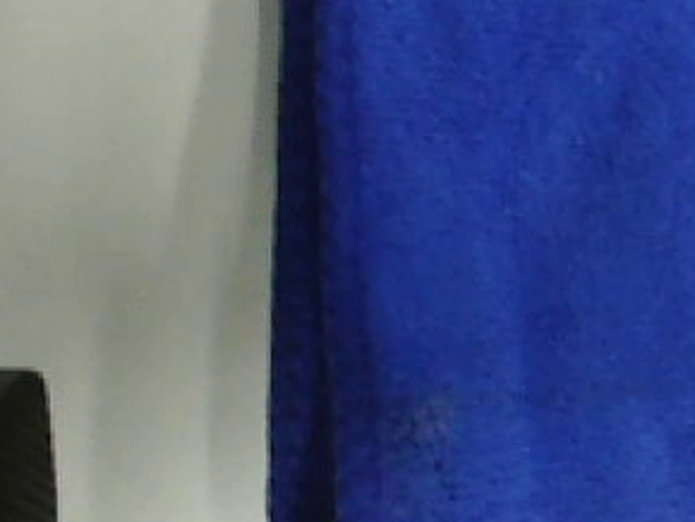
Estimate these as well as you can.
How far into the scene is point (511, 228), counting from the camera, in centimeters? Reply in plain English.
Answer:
The camera sees point (511, 228) at a depth of 15.5 centimeters.
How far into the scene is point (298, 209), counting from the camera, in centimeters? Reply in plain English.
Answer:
The camera sees point (298, 209) at a depth of 14.5 centimeters.
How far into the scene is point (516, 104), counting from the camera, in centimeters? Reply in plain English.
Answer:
The camera sees point (516, 104) at a depth of 15.2 centimeters.
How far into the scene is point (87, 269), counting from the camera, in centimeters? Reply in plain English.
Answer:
The camera sees point (87, 269) at a depth of 14.2 centimeters.
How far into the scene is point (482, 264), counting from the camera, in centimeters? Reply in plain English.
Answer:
The camera sees point (482, 264) at a depth of 15.4 centimeters.
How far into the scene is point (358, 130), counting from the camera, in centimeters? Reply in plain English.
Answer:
The camera sees point (358, 130) at a depth of 14.2 centimeters.
